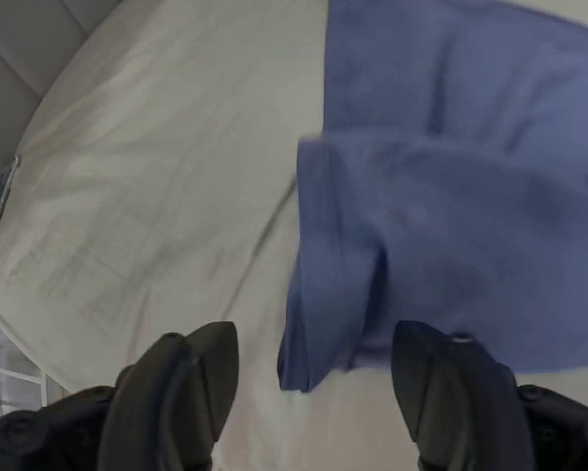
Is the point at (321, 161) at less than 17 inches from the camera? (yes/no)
Yes.
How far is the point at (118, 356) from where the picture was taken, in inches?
Roughly 6.5 inches.
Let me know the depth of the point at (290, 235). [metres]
Roughly 0.164 metres.
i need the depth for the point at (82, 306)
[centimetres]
Roughly 18.2 centimetres.
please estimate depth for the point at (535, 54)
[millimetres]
Roughly 179 millimetres.
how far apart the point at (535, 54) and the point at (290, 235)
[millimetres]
Roughly 301 millimetres.
